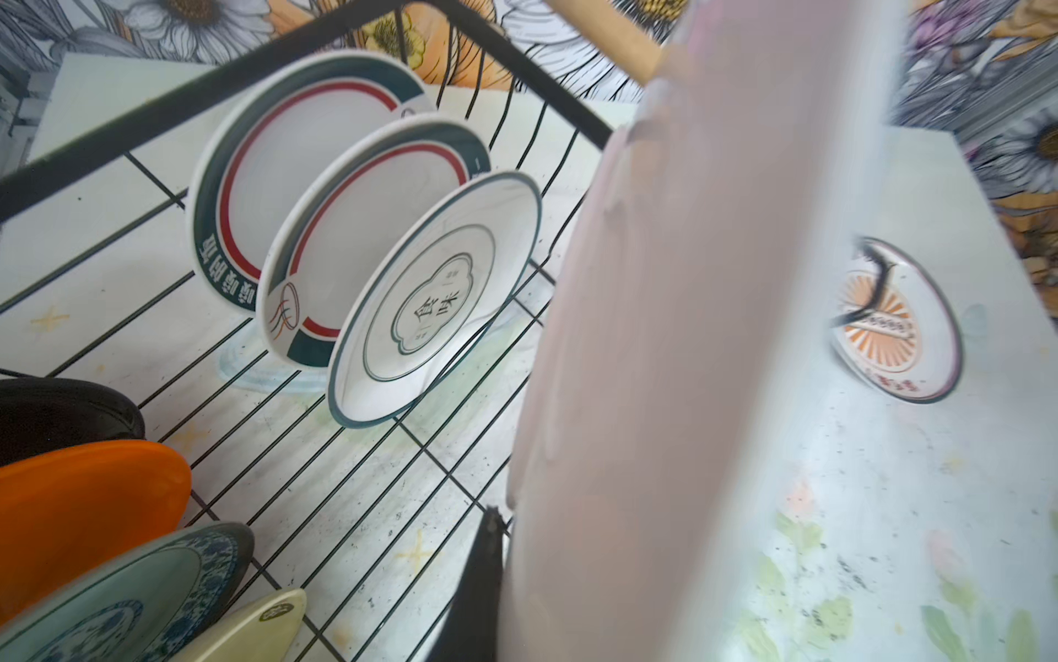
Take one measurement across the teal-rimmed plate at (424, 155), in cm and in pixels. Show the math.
Actual size ≈ 14.4 cm
Edges: (265, 339), (448, 119)
Apparent size = sqrt((448 - 265)^2 + (339 - 119)^2) = 286 px
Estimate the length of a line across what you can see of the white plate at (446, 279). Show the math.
Actual size ≈ 16.4 cm
Edges: (332, 412), (531, 179)
Apparent size = sqrt((531 - 332)^2 + (412 - 179)^2) = 306 px
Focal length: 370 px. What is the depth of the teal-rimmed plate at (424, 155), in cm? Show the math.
Distance from the camera = focal length * actual size / apparent size = 370 * 14.4 / 286 = 18.6 cm
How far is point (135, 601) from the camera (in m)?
0.19
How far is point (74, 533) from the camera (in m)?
0.21
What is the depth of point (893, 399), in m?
0.39
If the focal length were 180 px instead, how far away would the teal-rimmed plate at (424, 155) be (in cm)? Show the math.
Distance from the camera = focal length * actual size / apparent size = 180 * 14.4 / 286 = 9.1 cm
